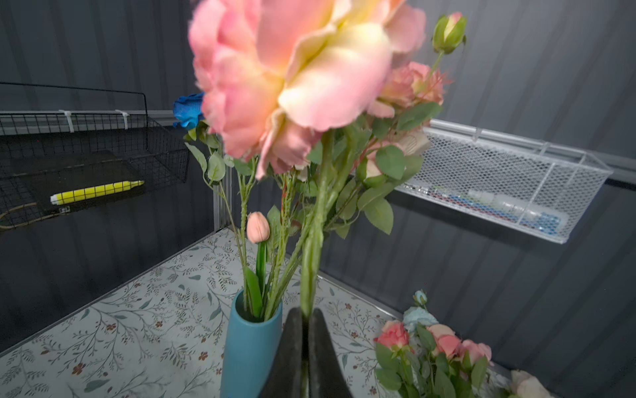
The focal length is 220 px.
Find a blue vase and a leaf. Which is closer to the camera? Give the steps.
Blue vase: pixel (252, 339), depth ≈ 29.4 cm
Leaf: pixel (389, 155), depth ≈ 24.5 cm
Comparison: 24.5 < 29.4
Closer: leaf
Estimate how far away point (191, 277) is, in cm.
60.8
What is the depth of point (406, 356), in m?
0.486
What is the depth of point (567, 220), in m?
0.334
